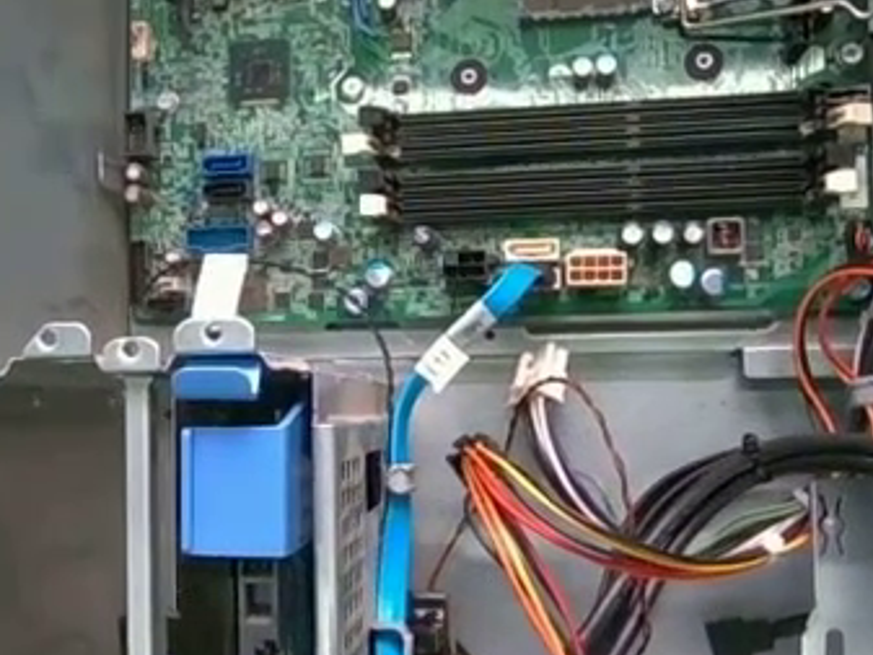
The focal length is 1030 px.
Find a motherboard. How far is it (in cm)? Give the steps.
Pixel: (488, 1)
Edge pixels: (130, 31), (871, 31)
Apparent size = 871 − 130 = 741 px
Real size ≈ 24.4 cm
Distance = focal length × real size ÷ apparent size = 1030 × 24.4 ÷ 741 = 33.9 cm
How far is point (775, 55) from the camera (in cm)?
32.3
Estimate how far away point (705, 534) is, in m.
0.321
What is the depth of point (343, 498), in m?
0.225
